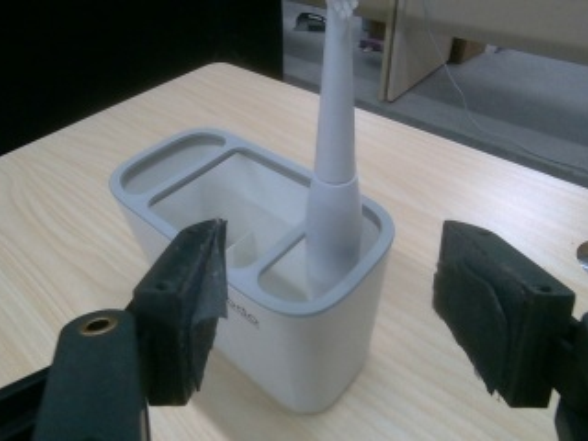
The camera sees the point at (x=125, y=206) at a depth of 0.201 metres.
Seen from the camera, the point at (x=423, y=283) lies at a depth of 0.297 metres.
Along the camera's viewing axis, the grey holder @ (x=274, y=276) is 0.182 metres out.
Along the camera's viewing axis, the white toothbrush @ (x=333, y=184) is 0.147 metres out.
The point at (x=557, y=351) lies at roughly 0.068 metres from the camera.
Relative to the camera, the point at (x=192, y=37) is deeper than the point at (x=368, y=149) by 0.766 metres.
